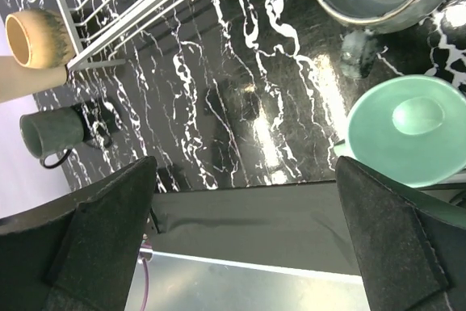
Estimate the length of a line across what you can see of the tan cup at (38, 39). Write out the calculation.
Actual span ≈ 9.7 cm
Endpoints: (31, 9), (46, 68)
Span in the image = √((46 − 31)² + (68 − 9)²) = 61 px
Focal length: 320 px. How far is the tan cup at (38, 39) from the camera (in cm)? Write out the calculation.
Distance = focal length × actual span / span in the image = 320 × 9.7 / 61 = 50.9 cm
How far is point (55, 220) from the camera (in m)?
0.074
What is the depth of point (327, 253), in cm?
38.4
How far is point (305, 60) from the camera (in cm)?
33.4
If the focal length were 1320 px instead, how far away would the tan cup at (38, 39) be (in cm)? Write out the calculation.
Distance = focal length × actual span / span in the image = 1320 × 9.7 / 61 = 209.9 cm
